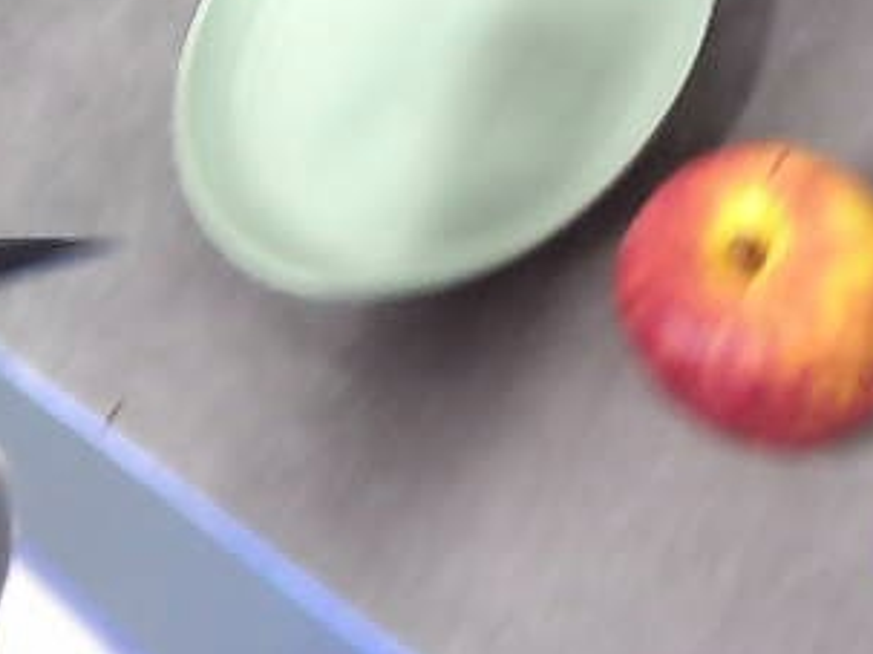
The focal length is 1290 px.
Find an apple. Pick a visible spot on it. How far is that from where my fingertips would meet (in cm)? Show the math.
Where the fingertips would meet: pixel (465, 500), depth ≈ 13.4 cm
Apple: pixel (767, 269), depth ≈ 30.3 cm
Ahead = object depth − fingertip depth = 30.3 − 13.4 = 16.9 cm
Right of the fingertips ≈ 7.0 cm
Down from the fingertips ≈ -2.1 cm
Total distance = √(ahead² + right² + down²) = √(16.9² + 7.0² + (-2.1)²) = 18.4 cm
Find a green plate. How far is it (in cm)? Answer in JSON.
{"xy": [448, 36], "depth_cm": 46.1}
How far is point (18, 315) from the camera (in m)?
0.49
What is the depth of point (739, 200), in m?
0.31
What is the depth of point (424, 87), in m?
0.46
